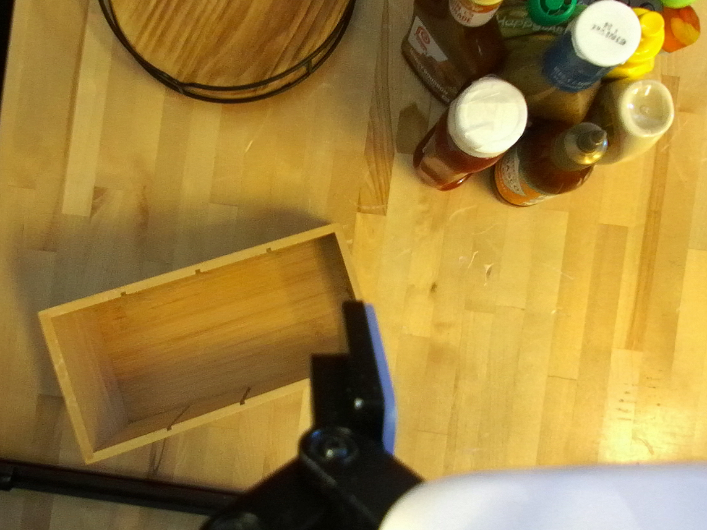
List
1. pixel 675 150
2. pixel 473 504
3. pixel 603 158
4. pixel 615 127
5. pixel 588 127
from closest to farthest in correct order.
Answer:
pixel 473 504, pixel 588 127, pixel 615 127, pixel 603 158, pixel 675 150

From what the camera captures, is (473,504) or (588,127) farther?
(588,127)

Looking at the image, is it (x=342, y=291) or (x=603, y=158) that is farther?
(x=342, y=291)

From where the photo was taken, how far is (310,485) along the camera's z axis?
10.1cm

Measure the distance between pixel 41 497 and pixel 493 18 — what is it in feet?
1.909

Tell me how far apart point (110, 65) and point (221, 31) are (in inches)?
4.54

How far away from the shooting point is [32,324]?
1.966ft

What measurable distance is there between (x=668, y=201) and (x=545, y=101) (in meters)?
0.214

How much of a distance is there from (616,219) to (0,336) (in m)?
0.596

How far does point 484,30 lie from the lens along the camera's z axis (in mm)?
507

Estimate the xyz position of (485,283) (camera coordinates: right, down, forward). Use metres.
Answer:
(0.122, 0.018, 0.627)

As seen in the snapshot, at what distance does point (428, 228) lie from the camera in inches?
24.59

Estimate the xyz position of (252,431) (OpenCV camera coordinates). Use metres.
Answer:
(-0.096, 0.159, 0.608)

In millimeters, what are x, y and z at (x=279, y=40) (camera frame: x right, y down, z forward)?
(-69, -206, 596)

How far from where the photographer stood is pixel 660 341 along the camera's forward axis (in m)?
0.637

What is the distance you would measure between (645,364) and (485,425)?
0.159 meters

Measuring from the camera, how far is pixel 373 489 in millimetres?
97

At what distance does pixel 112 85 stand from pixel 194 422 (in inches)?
13.03

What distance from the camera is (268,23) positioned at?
0.595m

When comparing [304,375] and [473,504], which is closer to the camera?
[473,504]

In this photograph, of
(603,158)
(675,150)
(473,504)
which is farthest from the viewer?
(675,150)

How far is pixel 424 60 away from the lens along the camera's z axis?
0.578 meters

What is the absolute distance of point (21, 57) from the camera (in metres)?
0.602
